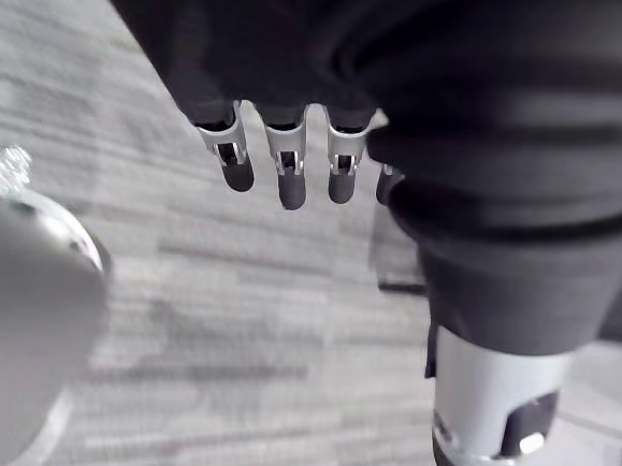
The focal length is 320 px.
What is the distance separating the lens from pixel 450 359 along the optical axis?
7.4 cm

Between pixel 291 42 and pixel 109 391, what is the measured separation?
571 millimetres

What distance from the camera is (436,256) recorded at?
6.6 centimetres

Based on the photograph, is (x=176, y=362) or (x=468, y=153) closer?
(x=468, y=153)

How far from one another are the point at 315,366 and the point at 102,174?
497 mm

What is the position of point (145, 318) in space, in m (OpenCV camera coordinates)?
(-0.254, 0.132, 0.508)

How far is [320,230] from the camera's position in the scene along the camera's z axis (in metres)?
0.664

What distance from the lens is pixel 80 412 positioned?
458 mm

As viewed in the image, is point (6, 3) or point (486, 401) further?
point (6, 3)

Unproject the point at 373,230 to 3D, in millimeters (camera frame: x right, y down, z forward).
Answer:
(142, -5, 731)

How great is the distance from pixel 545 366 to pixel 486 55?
0.200 ft

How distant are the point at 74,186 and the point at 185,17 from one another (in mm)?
500

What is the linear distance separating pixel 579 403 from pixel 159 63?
1007 millimetres

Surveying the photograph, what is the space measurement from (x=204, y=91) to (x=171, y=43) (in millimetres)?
17

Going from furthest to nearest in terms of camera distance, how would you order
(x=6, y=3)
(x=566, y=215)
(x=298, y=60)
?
1. (x=6, y=3)
2. (x=298, y=60)
3. (x=566, y=215)

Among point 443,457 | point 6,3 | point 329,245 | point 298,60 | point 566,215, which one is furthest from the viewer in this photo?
point 329,245

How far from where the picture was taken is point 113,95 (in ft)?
1.646

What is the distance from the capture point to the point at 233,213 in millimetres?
581

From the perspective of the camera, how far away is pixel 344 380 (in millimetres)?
682

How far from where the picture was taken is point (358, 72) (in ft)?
0.208

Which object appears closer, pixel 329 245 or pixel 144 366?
pixel 144 366

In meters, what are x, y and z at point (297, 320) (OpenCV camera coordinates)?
(-0.027, 0.173, 0.632)

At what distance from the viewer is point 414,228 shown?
0.219 ft
